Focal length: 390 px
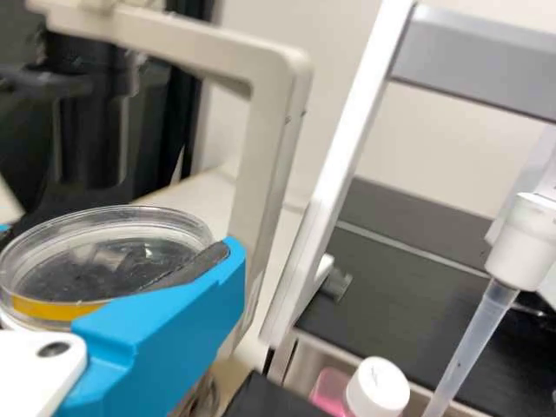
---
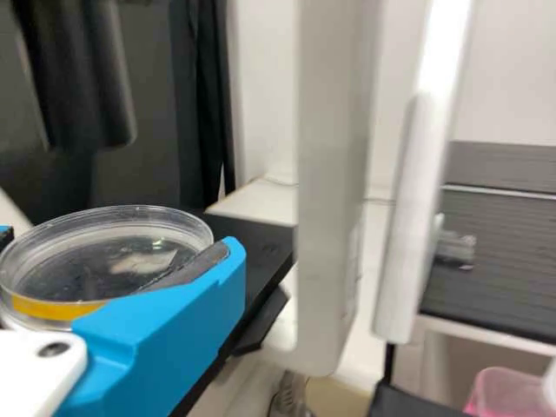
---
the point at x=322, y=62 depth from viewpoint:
15 cm
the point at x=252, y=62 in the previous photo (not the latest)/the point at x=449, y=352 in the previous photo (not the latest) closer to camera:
The point at x=252, y=62 in the previous photo (not the latest)
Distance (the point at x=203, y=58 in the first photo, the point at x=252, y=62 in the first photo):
3 cm
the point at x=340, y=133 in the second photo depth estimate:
16 cm
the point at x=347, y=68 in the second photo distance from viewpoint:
15 cm
